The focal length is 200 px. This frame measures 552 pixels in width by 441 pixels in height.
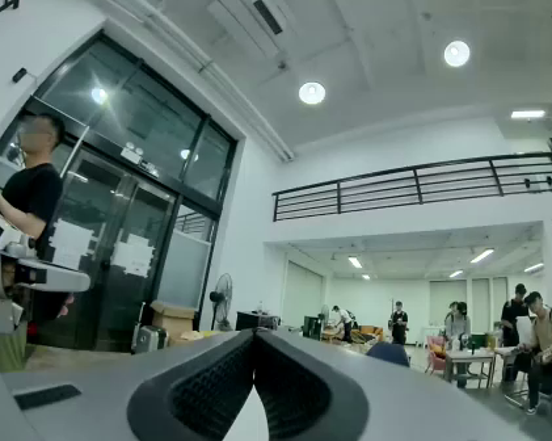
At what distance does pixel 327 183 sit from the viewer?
4.284 meters

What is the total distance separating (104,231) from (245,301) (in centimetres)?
266.2

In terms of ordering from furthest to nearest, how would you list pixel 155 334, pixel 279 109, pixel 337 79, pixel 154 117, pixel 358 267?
1. pixel 358 267
2. pixel 279 109
3. pixel 337 79
4. pixel 154 117
5. pixel 155 334

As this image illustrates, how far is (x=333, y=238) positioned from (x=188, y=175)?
290.1cm

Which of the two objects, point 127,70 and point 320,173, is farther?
point 320,173

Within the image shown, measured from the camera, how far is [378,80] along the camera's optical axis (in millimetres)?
3462

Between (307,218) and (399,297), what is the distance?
467.1 centimetres

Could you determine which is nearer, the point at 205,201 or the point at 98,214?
the point at 98,214

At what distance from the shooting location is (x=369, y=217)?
3.413 metres

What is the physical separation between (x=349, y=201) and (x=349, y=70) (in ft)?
8.803

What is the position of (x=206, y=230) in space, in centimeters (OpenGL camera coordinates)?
(-129.1, -17.8, -353.1)

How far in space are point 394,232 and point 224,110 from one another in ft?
13.181

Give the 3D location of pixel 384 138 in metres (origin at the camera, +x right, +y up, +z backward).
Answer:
(2.425, 1.825, -4.015)

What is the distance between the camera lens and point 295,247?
470.0cm

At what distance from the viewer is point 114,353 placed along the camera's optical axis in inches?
67.06

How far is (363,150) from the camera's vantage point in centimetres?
419.4

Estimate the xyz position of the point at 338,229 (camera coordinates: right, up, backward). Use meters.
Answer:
(1.176, -0.153, -3.635)

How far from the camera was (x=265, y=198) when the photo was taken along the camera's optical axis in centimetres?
461.8

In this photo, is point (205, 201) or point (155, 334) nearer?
point (155, 334)

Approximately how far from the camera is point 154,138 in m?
2.781

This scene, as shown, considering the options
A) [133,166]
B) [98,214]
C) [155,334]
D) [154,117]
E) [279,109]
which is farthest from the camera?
[279,109]

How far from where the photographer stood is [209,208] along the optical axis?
3.492 metres

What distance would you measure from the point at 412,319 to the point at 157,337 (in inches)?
276.13
